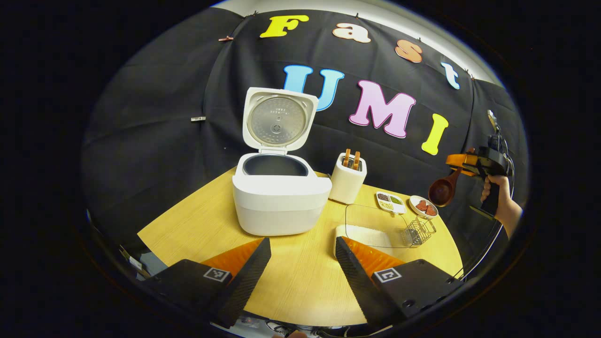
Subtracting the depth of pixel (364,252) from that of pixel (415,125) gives 50.3 centimeters.
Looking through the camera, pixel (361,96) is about 63.2 centimeters away.
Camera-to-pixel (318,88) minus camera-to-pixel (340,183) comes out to 13.5 centimeters.
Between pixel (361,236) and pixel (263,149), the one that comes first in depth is pixel (361,236).
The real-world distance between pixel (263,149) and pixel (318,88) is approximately 47.9 centimeters.
